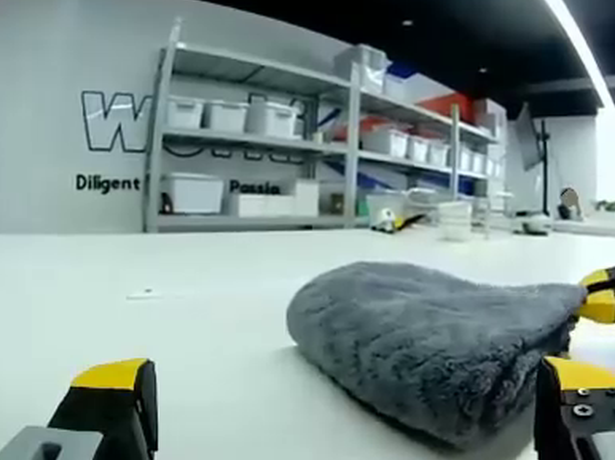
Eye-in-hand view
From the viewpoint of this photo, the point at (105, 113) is 2.152 meters away.
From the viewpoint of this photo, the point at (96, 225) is 2.217 meters away.
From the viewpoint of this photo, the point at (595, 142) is 4.480 meters away.
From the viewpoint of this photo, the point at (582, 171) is 4.748 meters away.
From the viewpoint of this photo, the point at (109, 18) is 1.990 meters away.
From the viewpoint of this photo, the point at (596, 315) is 0.199 meters away.
